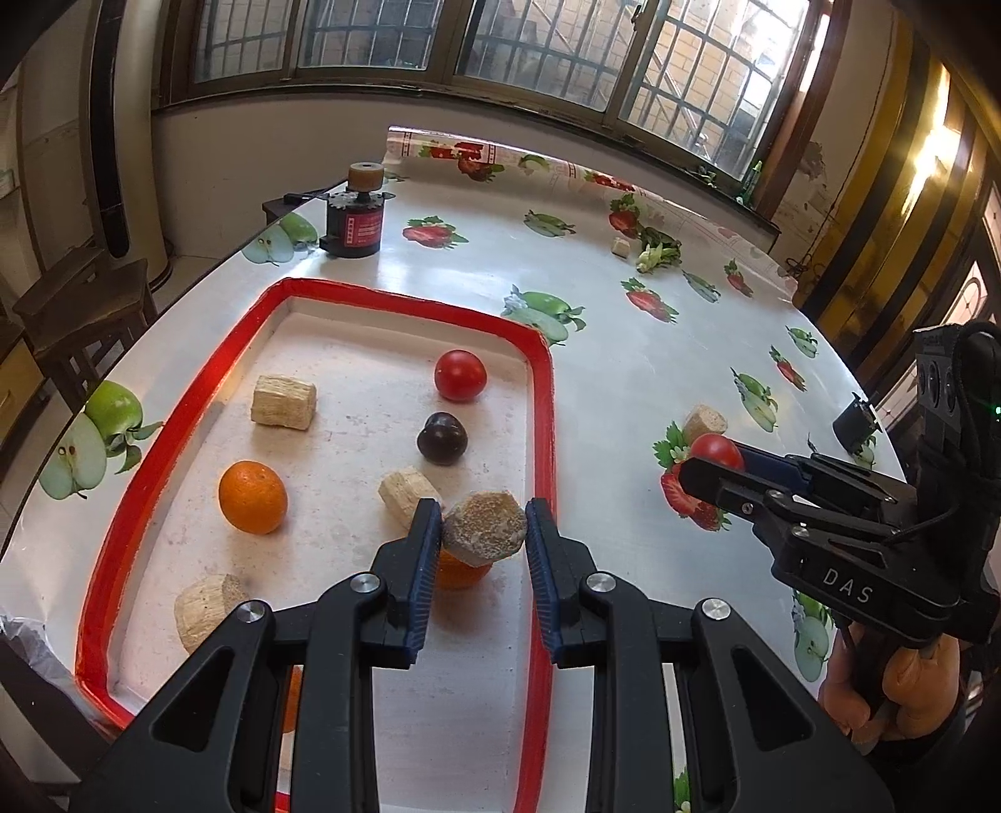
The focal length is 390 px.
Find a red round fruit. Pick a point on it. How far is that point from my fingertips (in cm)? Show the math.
Where the fingertips would meet: at (479, 510), depth ~ 13.1 cm
Red round fruit: at (460, 374), depth ~ 23.0 cm
Ahead = object depth - fingertip depth = 23.0 - 13.1 = 9.9 cm
Right of the fingertips ~ -1.2 cm
Down from the fingertips ~ -5.6 cm
Total distance = sqrt(ahead**2 + right**2 + down**2) = sqrt(9.9**2 + (-1.2)**2 + (-5.6)**2) = 11.4 cm
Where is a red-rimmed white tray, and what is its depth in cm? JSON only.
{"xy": [460, 723], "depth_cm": 12.7}
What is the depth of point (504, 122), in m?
1.029
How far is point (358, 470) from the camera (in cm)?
19.9
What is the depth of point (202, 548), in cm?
14.6
